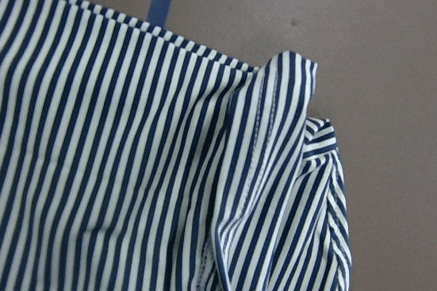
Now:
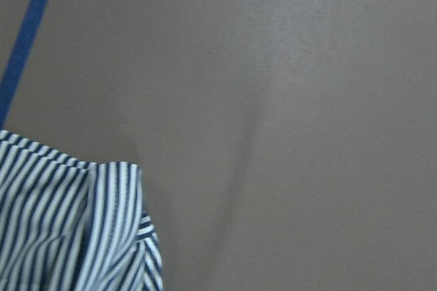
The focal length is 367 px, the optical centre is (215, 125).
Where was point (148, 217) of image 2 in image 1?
[325, 129]
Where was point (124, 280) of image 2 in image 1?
[308, 201]
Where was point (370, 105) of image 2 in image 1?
out of view
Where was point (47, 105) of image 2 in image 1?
[199, 2]
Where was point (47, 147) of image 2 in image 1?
[205, 47]
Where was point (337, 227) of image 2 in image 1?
out of view
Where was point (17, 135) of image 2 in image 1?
[171, 33]
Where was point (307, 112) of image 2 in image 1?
out of view
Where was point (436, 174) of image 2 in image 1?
out of view
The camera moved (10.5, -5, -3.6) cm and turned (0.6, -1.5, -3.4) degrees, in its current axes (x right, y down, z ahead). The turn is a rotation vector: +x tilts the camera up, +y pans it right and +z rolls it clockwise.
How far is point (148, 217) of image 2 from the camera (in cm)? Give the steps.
In image 1: (325, 129)
Lens distortion: small
Without the rotation = (325, 129) rotated by (-0.6, 1.5, 3.4) degrees = (335, 140)
Shift in x = 335 - 148 = 187 px
Pixels from centre = 335 - 215 = 120 px
Depth = (focal length * move right - pixels from centre * move ahead) / shift = (367 * 10.5 - 120 * (-3.6)) / 187 = (3853.5 - (-432)) / 187 = 4285.5 / 187 = 22.9 cm
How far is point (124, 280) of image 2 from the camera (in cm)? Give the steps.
In image 1: (308, 201)
Lens distortion: small
Without the rotation = (308, 201) rotated by (-0.6, 1.5, 3.4) degrees = (314, 211)
Shift in x = 314 - 124 = 190 px
Pixels from centre = 314 - 215 = 99 px
Depth = (focal length * move right - pixels from centre * move ahead) / shift = (367 * 10.5 - 99 * (-3.6)) / 190 = (3853.5 - (-356.4)) / 190 = 4209.9 / 190 = 22.2 cm
